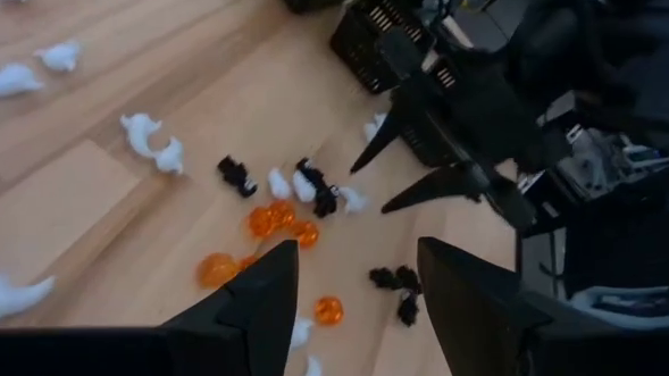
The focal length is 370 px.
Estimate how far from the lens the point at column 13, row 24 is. It's about 22.9 cm away.
